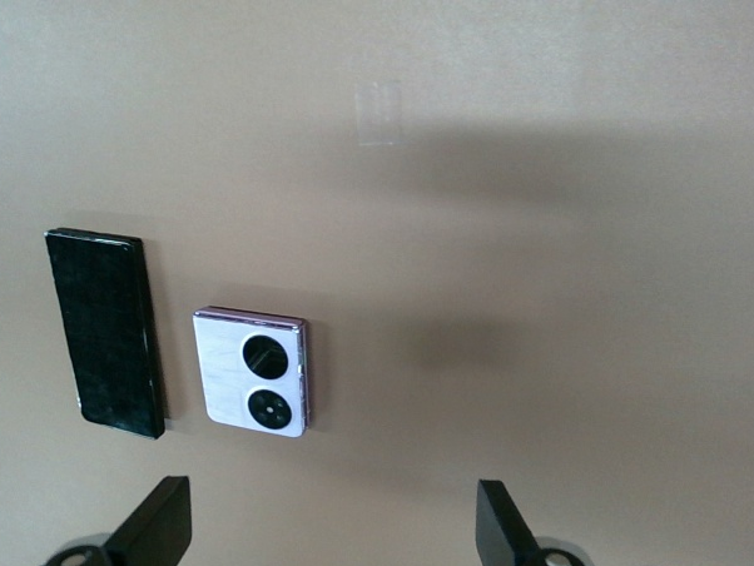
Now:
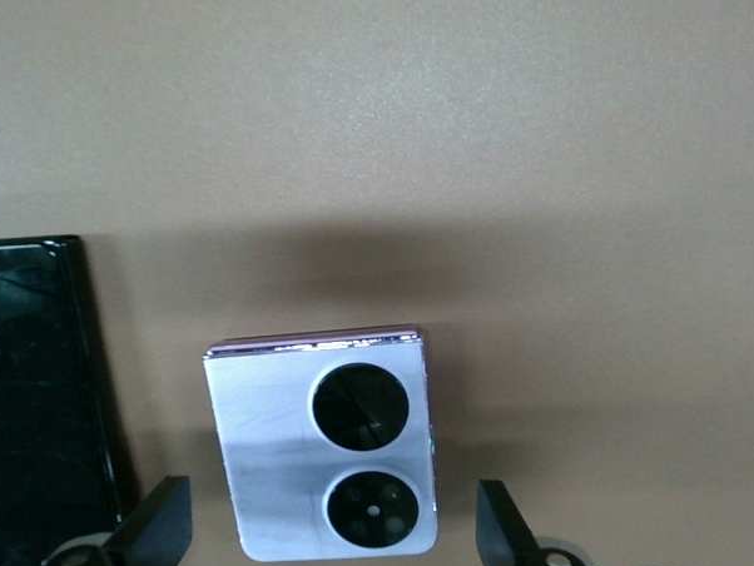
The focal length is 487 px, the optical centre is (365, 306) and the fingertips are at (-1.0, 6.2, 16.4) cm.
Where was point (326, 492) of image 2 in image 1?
[247, 395]
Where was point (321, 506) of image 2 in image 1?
[245, 401]
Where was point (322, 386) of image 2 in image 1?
[247, 342]
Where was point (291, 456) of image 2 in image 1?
[231, 373]
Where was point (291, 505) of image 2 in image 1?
[230, 397]
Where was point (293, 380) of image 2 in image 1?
[234, 336]
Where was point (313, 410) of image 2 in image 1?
[243, 353]
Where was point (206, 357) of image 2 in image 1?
[193, 315]
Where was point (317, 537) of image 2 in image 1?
[243, 416]
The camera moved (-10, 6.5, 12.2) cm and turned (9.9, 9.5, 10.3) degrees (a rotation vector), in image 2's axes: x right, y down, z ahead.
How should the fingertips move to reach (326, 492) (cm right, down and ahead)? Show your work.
Match in image 1: (247, 395)
Lens distortion: small
Without the rotation = (247, 395) rotated by (-9.9, -9.5, -10.3) degrees = (177, 523)
Disparity in x = 177 − 326 = -149 px
Pixels from centre = 177 − 365 = -188 px
Depth = (focal length × move right − pixels from centre × move ahead) / disparity = (487 × (-10) − (-188) × 12.2) / (-149) = (-4870 − (-2293.6)) / (-149) = -2576.4 / (-149) = 17.3 cm
Right of the camera = (x − centre x) × depth / focal length = (326 − 365) × 17.3 / 487 = -1.4 cm
Down from the camera = (y − centre y) × depth / focal length = (492 − 306) × 17.3 / 487 = 6.6 cm
Offset = (right, down, depth) − fingertips = (-1.4, 6.6, 17.3) − (-1.0, 6.2, 16.4) = (-0.4, 0.4, 0.9) cm
Would closing now pinch that exact spot? maybe
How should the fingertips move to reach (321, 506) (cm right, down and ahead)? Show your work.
Match in image 1: (245, 401)
Lens distortion: small
Without the rotation = (245, 401) rotated by (-9.9, -9.5, -10.3) degrees = (175, 531)
Disparity in x = 175 − 321 = -146 px
Pixels from centre = 175 − 365 = -190 px
Depth = (focal length × move right − pixels from centre × move ahead) / disparity = (487 × (-10) − (-190) × 12.2) / (-146) = (-4870 − (-2318)) / (-146) = -2552 / (-146) = 17.5 cm
Right of the camera = (x − centre x) × depth / focal length = (321 − 365) × 17.5 / 487 = -1.6 cm
Down from the camera = (y − centre y) × depth / focal length = (506 − 306) × 17.5 / 487 = 7.2 cm
Offset = (right, down, depth) − fingertips = (-1.6, 7.2, 17.5) − (-1.0, 6.2, 16.4) = (-0.6, 1.0, 1.1) cm
Would closing now pinch that exact spot? maybe
